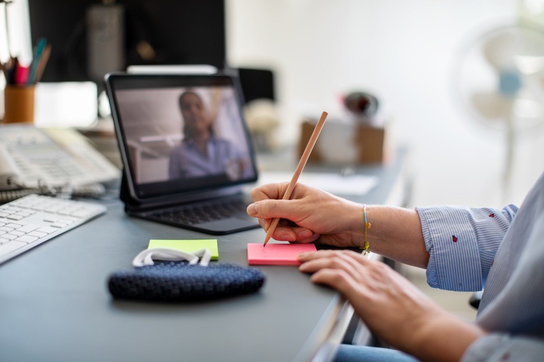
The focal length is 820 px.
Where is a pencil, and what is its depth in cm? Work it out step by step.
Position in the image: (297, 171)
Edge pixels: (262, 246), (326, 111)
Size in the image = √((326 − 262)² + (246 − 111)²) = 149 px
Physical size ≈ 17.7 cm
Distance = focal length × physical size ÷ size in the image = 820 × 17.7 ÷ 149 = 97.4 cm
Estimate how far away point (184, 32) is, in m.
1.520
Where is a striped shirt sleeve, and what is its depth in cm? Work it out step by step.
Position in the image: (462, 243)
Edge pixels: (430, 286), (510, 204)
Size in the image = √((510 − 430)² + (286 − 204)²) = 115 px
Physical size ≈ 14.0 cm
Distance = focal length × physical size ÷ size in the image = 820 × 14.0 ÷ 115 = 99.8 cm
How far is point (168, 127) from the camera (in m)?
1.149
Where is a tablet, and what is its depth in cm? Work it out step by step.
Position in the image: (181, 133)
Edge pixels: (110, 103), (256, 167)
Size in the image = √((256 − 110)² + (167 − 103)²) = 159 px
Physical size ≈ 22.6 cm
Distance = focal length × physical size ÷ size in the image = 820 × 22.6 ÷ 159 = 116.6 cm
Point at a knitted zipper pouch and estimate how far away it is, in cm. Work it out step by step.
Position in the image: (183, 280)
Edge pixels: (107, 283), (264, 278)
Size in the image = √((264 − 107)² + (283 − 278)²) = 157 px
Physical size ≈ 15.2 cm
Distance = focal length × physical size ÷ size in the image = 820 × 15.2 ÷ 157 = 79.4 cm
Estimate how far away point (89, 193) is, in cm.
120.1
